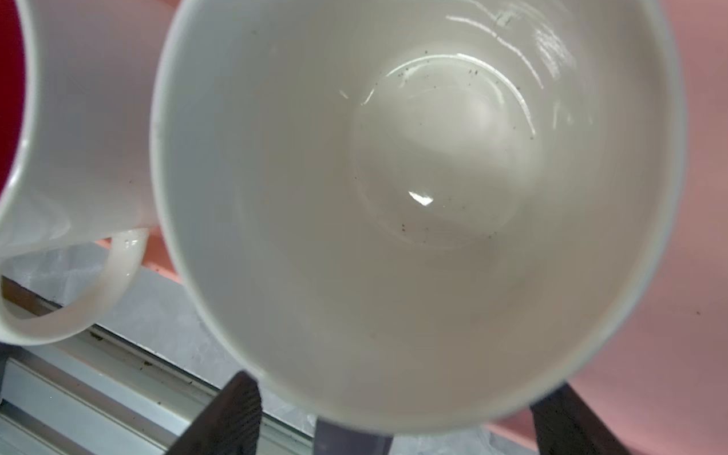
distance from camera to the spot at (56, 446)? [mm] Number only. Answer: 232
distance from camera to the spot at (661, 404)? [mm] Number only. Answer: 130
Say whether the spot at (243, 355) sits closer to the lens than the spot at (699, 206) does. Reply YES or NO. Answer: YES
Which has the lower depth value, the spot at (261, 407) or the spot at (725, 342)? Answer: spot at (261, 407)
From this vantage point, how far off is the spot at (443, 169)? [mm] Number only. Answer: 135
